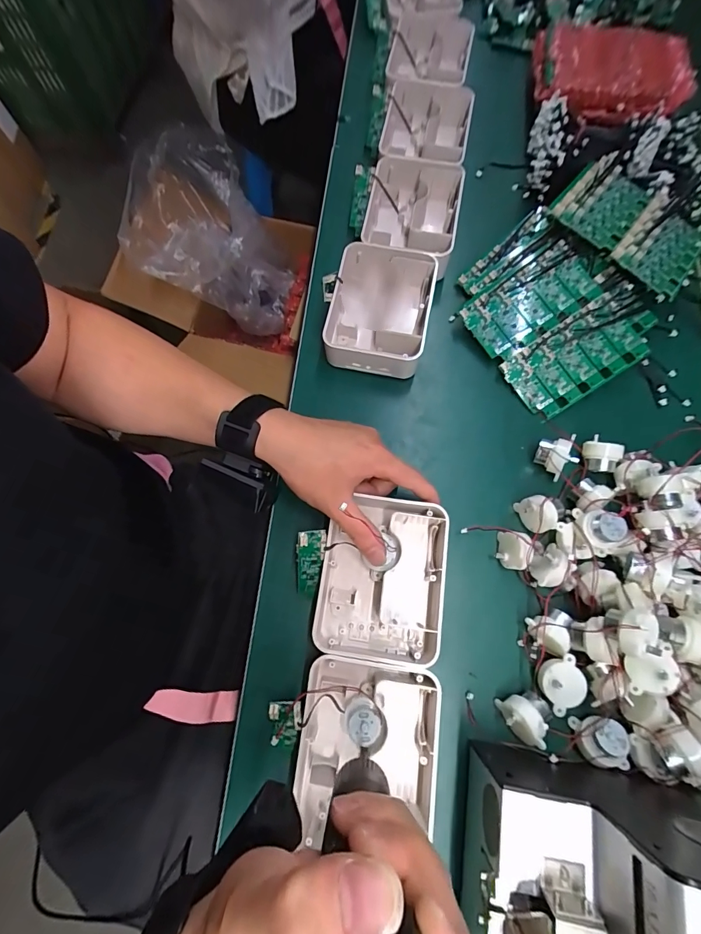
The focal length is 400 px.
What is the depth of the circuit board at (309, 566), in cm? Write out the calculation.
Opposite edges: (313, 530), (302, 593)
Actual span ≈ 5.4 cm
Span in the image = √((313 - 302)² + (593 - 530)²) = 64 px
Depth = focal length × actual span / span in the image = 400 × 5.4 / 64 = 33.8 cm
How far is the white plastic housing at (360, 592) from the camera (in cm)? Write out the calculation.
Opposite edges: (396, 499), (373, 658)
Actual span ≈ 13.8 cm
Span in the image = √((396 - 373)² + (658 - 499)²) = 161 px
Depth = focal length × actual span / span in the image = 400 × 13.8 / 161 = 34.3 cm
